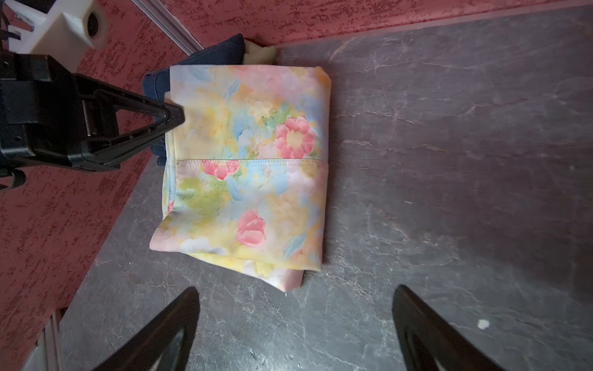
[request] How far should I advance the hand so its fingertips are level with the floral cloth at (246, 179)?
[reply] 162 mm
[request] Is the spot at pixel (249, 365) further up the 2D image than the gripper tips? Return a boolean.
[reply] False
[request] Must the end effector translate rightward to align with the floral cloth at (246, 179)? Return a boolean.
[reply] False
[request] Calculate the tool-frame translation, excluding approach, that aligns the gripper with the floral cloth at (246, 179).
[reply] Left by 58 mm, down by 22 mm
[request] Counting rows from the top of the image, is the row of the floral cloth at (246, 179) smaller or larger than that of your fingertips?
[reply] Smaller
